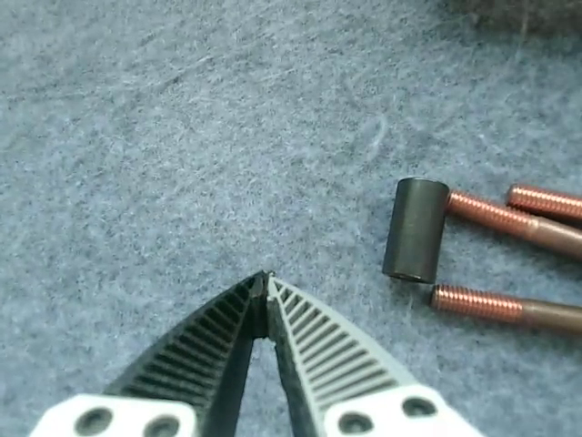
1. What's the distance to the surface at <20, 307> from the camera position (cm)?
17.2 centimetres, roughly.
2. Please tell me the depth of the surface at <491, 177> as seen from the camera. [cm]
It's about 15.0 centimetres away.
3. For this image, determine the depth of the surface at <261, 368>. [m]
0.150 metres or so.
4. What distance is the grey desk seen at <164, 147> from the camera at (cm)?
17.6 centimetres, roughly.
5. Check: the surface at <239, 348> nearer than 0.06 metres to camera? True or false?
False.
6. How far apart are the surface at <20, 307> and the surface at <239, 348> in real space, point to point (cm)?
Just about 12.2 centimetres.
